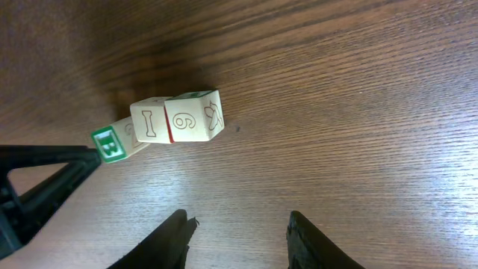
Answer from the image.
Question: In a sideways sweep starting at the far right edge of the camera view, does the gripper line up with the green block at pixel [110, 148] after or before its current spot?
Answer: after

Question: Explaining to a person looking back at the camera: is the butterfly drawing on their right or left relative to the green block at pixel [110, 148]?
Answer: left

